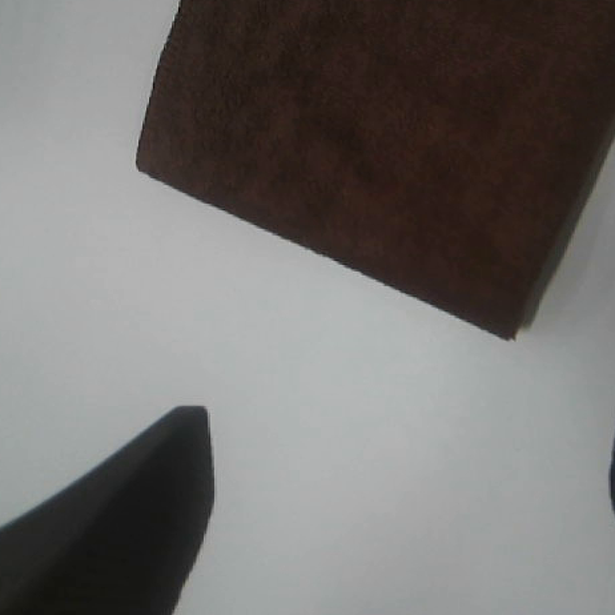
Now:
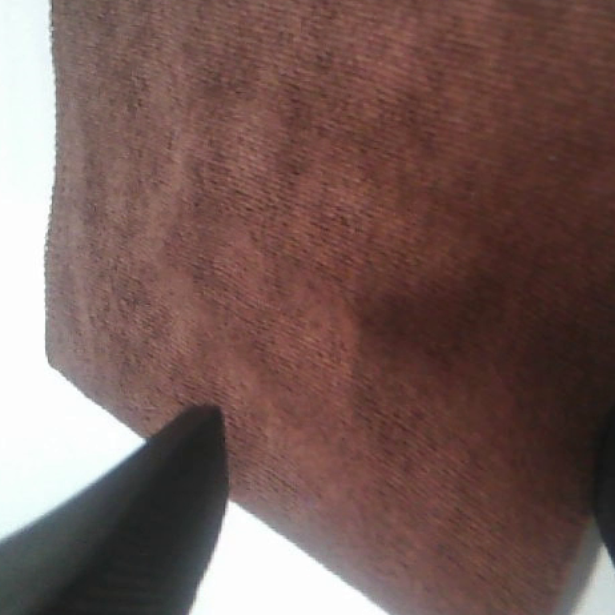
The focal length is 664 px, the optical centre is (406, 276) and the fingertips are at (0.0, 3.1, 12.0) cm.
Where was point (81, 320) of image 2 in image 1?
[184, 121]
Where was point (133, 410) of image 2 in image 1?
[226, 185]
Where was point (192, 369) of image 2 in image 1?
[287, 149]
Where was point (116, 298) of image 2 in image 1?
[224, 101]
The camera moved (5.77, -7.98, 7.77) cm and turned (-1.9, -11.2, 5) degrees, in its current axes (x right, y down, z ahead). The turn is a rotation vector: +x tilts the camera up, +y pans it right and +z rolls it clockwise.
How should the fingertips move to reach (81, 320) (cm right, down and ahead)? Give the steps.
Match in image 1: (184, 121)
Lens distortion: small
Without the rotation = (184, 121) rotated by (1.9, 11.2, -5) degrees = (307, 119)
Disparity in x = 307 − 81 = 226 px
Pixels from centre = 307 − 406 = -99 px
Depth = (focal length × move right − pixels from centre × move ahead) / disparity = (664 × 5.77 − (-99) × 7.77) / 226 = (3831.28 − (-769.23)) / 226 = 4600.51 / 226 = 20.4 cm
Right of the camera = (x − centre x) × depth / focal length = (81 − 406) × 20.4 / 664 = -10.0 cm
Down from the camera = (y − centre y) × depth / focal length = (320 − 276) × 20.4 / 664 = 1.4 cm
Offset = (right, down, depth) − fingertips = (-10.0, 1.4, 20.4) − (0.0, 3.1, 12.0) = (-10.0, -1.7, 8.4) cm
Between the fingers? no
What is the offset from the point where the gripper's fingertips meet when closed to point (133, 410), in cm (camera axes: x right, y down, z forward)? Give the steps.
Match in image 1: (226, 185)
Lens distortion: small
Without the rotation = (226, 185) rotated by (1.9, 11.2, -5) degrees = (351, 176)
Disparity in y = 176 − 410 = -234 px
Pixels from centre = 176 − 276 = -100 px
Depth = (focal length × move down − pixels from centre × move ahead) / disparity = (664 × (-7.98) − (-100) × 7.77) / (-234) = (-5298.72 − (-777)) / (-234) = -4521.72 / (-234) = 19.3 cm
Right of the camera = (x − centre x) × depth / focal length = (133 − 406) × 19.3 / 664 = -7.9 cm
Down from the camera = (y − centre y) × depth / focal length = (410 − 276) × 19.3 / 664 = 3.9 cm
Offset = (right, down, depth) − fingertips = (-7.9, 3.9, 19.3) − (0.0, 3.1, 12.0) = (-7.9, 0.8, 7.3) cm
Between the fingers? no
